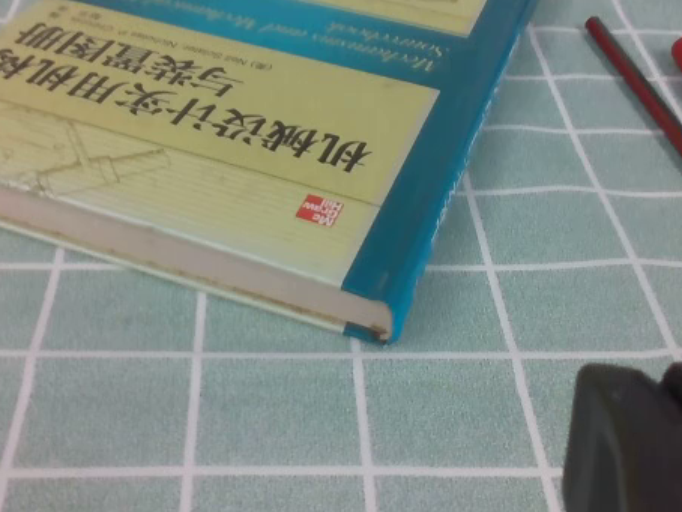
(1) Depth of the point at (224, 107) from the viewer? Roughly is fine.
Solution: Around 31 cm.
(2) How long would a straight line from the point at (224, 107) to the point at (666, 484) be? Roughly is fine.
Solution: Around 25 cm.
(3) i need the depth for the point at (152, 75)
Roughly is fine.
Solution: Around 32 cm.
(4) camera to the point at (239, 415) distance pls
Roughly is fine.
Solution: Around 25 cm.
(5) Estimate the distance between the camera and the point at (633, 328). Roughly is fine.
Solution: Around 28 cm.
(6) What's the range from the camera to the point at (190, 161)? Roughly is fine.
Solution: Around 29 cm.
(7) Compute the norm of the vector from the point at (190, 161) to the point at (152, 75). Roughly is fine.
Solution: Around 5 cm.
